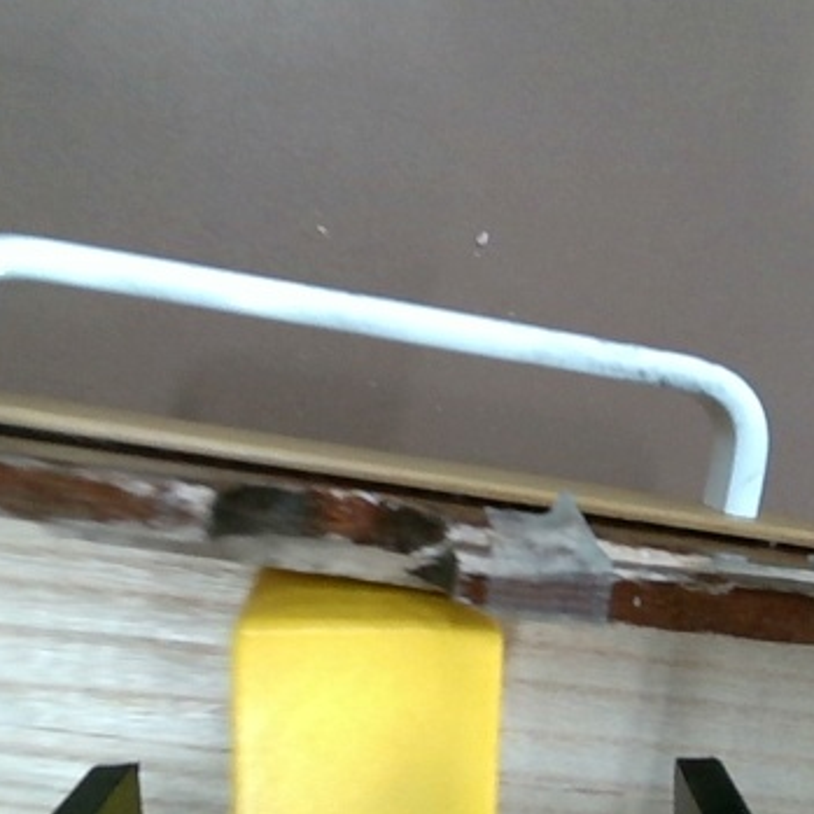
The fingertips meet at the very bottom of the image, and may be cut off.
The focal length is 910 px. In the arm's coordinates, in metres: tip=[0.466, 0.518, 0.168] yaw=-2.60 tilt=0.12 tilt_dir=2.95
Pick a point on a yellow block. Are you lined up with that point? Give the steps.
Yellow block: pixel (365, 721)
Going straight down, the gripper lands at: (410, 777)
Offset right in the image ≈ -0.008 m
Offset up in the image ≈ 0.014 m
Image right, in the arm's axes = (cos(yaw), sin(yaw)) = (cos(-2.60), sin(-2.60)) = (-0.857, -0.516)
Image up, in the arm's axes = (-sin(yaw), cos(yaw)) = (0.516, -0.857)
Move = offset right × image right + offset up × image up = -0.008 × (-0.857, -0.516) + 0.014 × (0.516, -0.857) = (0.014, -0.008) m
Target = tip + move = (0.466, 0.518) + (0.014, -0.008) = (0.480, 0.510) m
Length of the move = √(0.014² + (-0.008)²) = 0.016 m
Lined up (within 0.02 m)? 0.016 < 0.02, so yes
